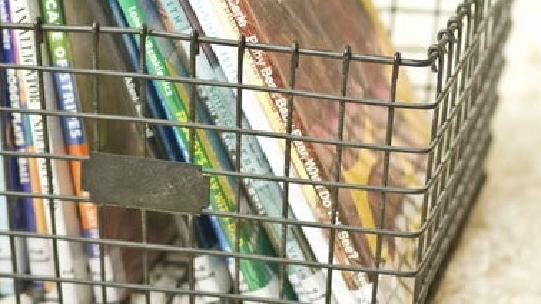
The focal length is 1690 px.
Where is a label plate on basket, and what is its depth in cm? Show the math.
Location: (145, 184)
Edge pixels: (82, 174), (209, 192)
Size in pixels = sqrt((209 - 82)**2 + (192 - 174)**2) = 128 px
Physical size ~ 6.5 cm
Distance = focal length * physical size / size in pixels = 1690 * 6.5 / 128 = 85.8 cm
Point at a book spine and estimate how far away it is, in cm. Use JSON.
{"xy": [25, 42], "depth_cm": 85.9}
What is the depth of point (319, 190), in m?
0.85
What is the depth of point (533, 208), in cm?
102.6
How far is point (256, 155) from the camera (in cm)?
86.5
